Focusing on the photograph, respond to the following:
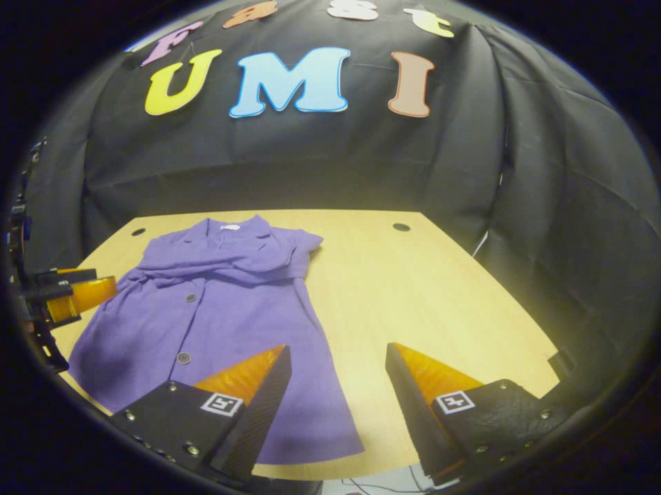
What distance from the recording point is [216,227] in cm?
56.4

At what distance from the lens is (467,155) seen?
1.928 ft

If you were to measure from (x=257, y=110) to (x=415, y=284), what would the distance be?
0.668m

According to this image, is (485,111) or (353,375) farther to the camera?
(485,111)

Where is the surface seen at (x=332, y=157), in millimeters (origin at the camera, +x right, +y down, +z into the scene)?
(6, -312, 619)

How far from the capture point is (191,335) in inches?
9.57

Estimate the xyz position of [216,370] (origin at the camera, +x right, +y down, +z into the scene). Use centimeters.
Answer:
(-14.2, 16.8, 20.4)

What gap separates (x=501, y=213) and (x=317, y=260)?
2.155 feet

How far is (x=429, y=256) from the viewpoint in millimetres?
487

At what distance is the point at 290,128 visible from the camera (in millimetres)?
549

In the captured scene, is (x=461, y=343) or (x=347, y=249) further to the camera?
(x=347, y=249)

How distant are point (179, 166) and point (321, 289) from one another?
66.7 cm

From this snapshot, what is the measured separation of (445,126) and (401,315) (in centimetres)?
70.1

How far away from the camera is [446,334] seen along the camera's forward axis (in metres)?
0.278

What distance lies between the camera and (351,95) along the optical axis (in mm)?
492

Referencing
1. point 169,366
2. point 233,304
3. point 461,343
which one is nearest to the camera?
point 169,366

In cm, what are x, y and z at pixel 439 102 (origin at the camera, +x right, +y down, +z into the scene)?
(35.6, -55.7, 51.5)

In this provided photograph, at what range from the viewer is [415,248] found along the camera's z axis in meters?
0.519

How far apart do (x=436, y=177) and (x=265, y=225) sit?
0.595 m

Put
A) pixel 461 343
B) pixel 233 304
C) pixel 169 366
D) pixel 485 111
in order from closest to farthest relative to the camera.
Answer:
pixel 169 366, pixel 461 343, pixel 233 304, pixel 485 111

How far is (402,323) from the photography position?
0.997 feet

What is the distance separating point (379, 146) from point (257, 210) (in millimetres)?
460

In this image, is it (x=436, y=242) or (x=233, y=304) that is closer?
(x=233, y=304)
